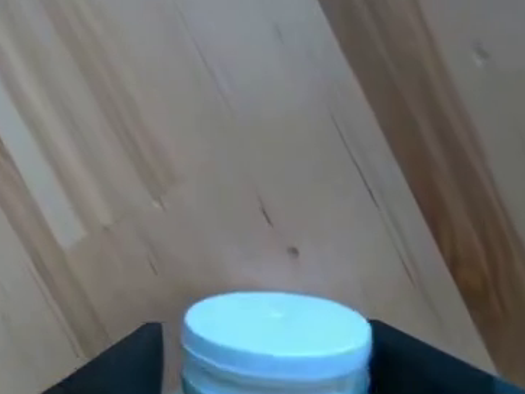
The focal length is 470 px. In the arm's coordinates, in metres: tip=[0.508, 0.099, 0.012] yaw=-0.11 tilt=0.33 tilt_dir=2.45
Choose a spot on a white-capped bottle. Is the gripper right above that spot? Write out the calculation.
White-capped bottle: pixel (276, 383)
Going straight down, the gripper lands at: (269, 338)
Gap right in the picture ≈ 0.006 m
Gap up in the picture ≈ 0.001 m
Picture right, in the arm's axes = (cos(yaw), sin(yaw)) = (cos(-0.11), sin(-0.11)) = (0.994, -0.110)
Picture up, in the arm's axes = (-sin(yaw), cos(yaw)) = (0.110, 0.994)
Move = gap right * picture right + gap up * picture up = 0.006 * (0.994, -0.110) + 0.001 * (0.110, 0.994) = (0.006, 0.000) m
Goal = tip + move = (0.508, 0.099) + (0.006, 0.000) = (0.514, 0.099) m
Length of the move = sqrt(0.006^2 + 0.000^2) = 0.006 m
Lined up (within 0.02 m)? 0.006 < 0.02, so yes
